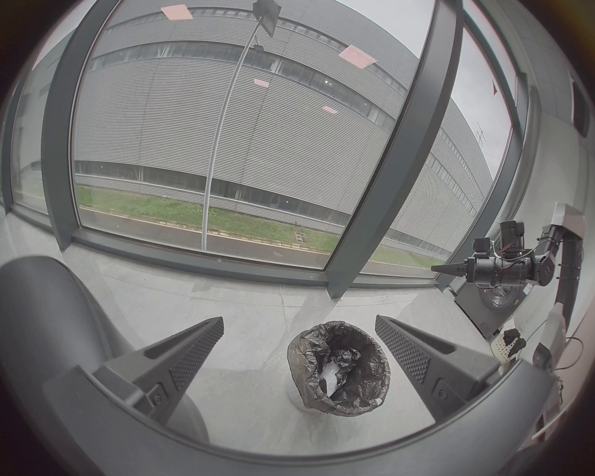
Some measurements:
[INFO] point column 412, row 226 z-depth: 0.863 metres
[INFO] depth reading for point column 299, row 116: 0.455 metres
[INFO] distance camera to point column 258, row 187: 0.567 metres
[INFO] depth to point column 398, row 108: 0.484 metres
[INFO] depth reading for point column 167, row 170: 0.446 metres
